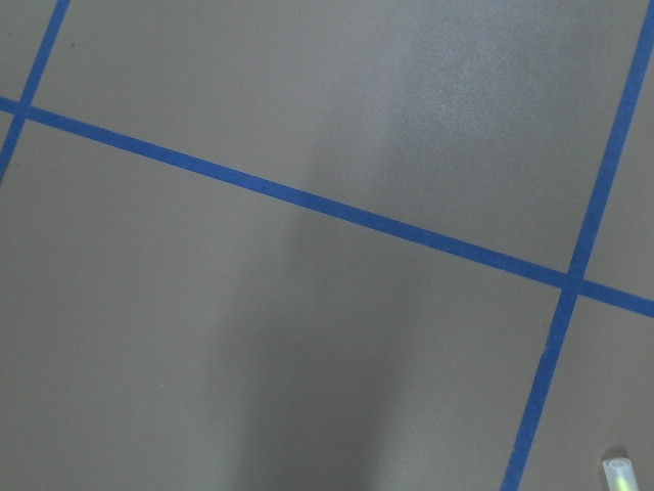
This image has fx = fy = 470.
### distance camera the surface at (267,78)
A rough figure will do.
~332 mm

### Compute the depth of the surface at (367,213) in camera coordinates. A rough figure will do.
~316 mm

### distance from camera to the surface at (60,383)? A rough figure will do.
~329 mm

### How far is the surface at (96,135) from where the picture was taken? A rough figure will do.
~343 mm

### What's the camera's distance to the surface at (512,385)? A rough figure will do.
~297 mm

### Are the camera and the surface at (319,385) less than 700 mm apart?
yes

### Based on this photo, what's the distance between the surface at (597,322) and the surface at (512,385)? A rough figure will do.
~65 mm

